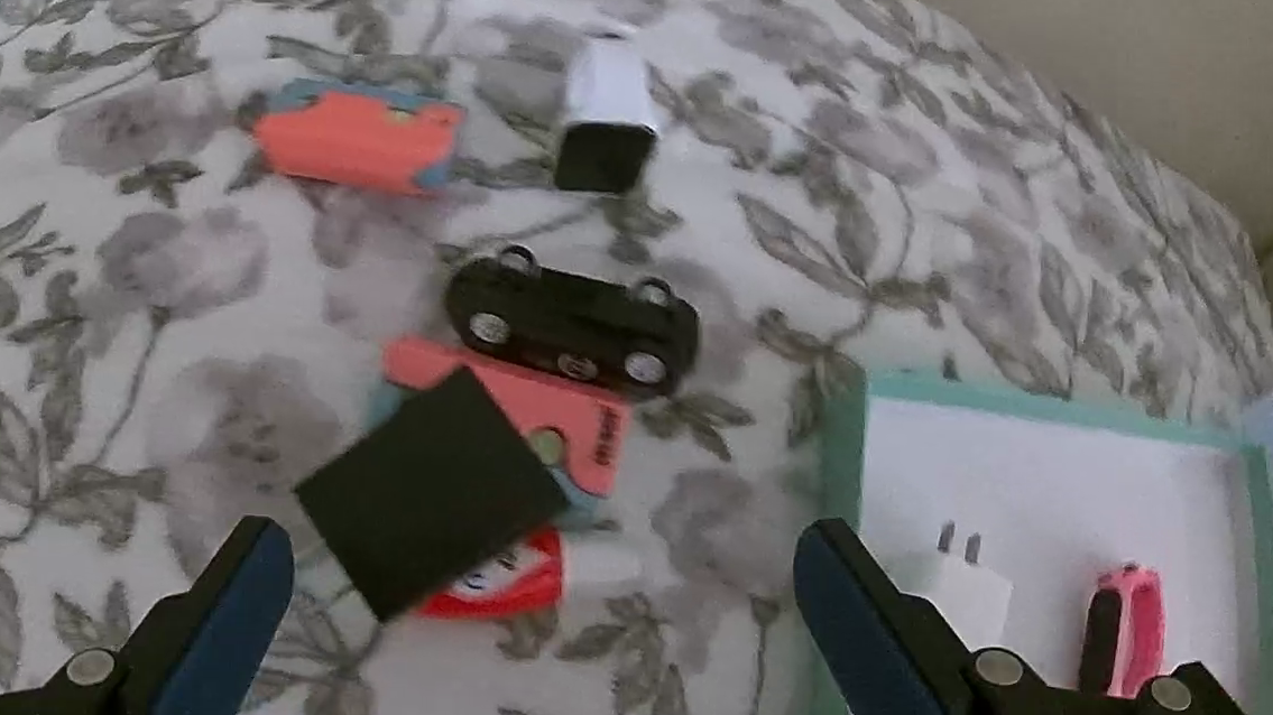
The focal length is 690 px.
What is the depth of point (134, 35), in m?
0.259
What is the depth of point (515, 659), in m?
0.173
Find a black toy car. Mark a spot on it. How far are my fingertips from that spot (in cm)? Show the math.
Where the fingertips would meet: pixel (537, 519), depth ≈ 13.1 cm
Black toy car: pixel (632, 340), depth ≈ 18.8 cm
Ahead = object depth − fingertip depth = 18.8 − 13.1 = 5.7 cm
Right of the fingertips ≈ 2.6 cm
Down from the fingertips ≈ -3.5 cm
Straight-line distance = √(ahead² + right² + down²) = √(5.7² + 2.6² + (-3.5)²) = 7.2 cm
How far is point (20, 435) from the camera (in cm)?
17.8
